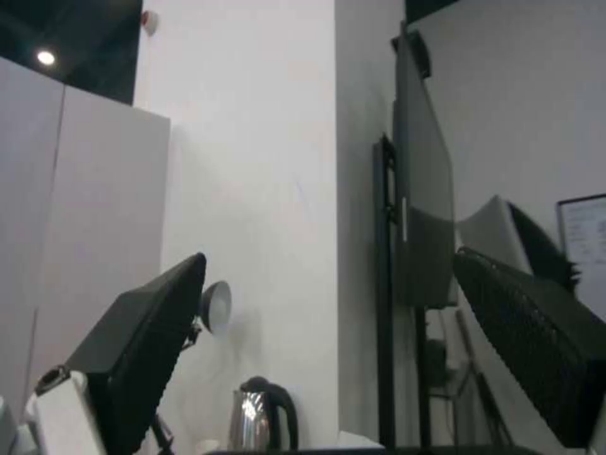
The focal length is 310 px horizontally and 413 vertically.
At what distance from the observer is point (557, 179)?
252.1 cm

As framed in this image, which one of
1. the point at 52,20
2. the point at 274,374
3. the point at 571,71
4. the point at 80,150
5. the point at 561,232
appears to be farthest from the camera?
the point at 52,20

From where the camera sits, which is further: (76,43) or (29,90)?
(76,43)

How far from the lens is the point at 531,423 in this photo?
227.8 cm

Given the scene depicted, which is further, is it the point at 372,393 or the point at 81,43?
the point at 81,43

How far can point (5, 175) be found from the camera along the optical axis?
41.25 inches

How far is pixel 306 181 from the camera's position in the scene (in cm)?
100.6

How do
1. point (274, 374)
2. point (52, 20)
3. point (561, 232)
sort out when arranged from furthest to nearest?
point (52, 20) > point (561, 232) > point (274, 374)

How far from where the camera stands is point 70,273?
1.148 metres

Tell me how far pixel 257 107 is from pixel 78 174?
28.79 inches

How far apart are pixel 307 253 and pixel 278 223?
0.143m

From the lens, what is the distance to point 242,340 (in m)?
1.072

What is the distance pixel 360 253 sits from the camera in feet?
3.388

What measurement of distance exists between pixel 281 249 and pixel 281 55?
54.6cm

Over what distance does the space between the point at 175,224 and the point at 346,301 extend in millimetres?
837

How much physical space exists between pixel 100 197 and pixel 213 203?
46.3cm

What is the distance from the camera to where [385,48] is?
141.5 centimetres

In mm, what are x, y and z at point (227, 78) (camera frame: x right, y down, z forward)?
(-323, -479, 1286)

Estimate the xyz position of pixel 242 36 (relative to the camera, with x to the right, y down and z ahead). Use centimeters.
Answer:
(-25.5, -60.2, 126.5)

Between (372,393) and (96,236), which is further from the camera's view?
(96,236)

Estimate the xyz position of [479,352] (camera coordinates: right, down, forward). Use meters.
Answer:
(1.448, 0.764, 2.510)

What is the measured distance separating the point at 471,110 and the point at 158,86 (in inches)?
109.81

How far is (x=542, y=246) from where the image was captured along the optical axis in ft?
4.962
